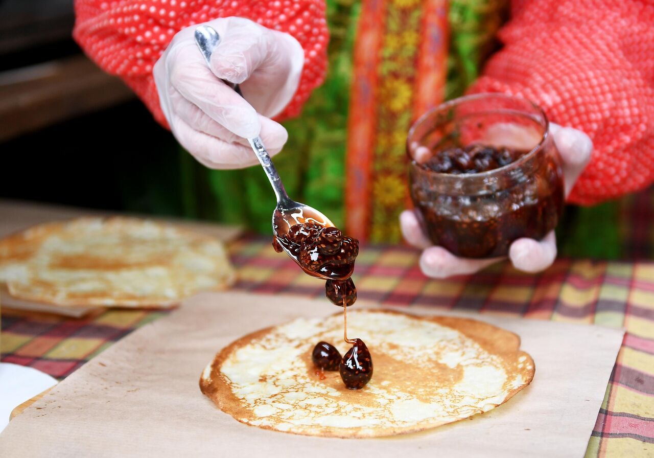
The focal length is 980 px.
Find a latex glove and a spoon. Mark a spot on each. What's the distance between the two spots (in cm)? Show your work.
Latex glove: pixel (521, 247), depth ≈ 63.3 cm
Spoon: pixel (285, 202), depth ≈ 61.9 cm
Offset in the image plane ≈ 15.5 cm
Depth offset = 63.3 - 61.9 = 1.4 cm
Total distance = sqrt(offset in the image plane^2 + depth offset^2) = sqrt(15.5^2 + 1.4^2) = 15.6 cm
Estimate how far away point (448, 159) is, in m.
0.652
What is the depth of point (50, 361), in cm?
66.5
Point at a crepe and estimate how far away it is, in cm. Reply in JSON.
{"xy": [396, 386], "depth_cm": 60.7}
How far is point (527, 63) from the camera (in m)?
0.727
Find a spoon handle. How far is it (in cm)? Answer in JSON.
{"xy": [256, 143], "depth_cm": 61.1}
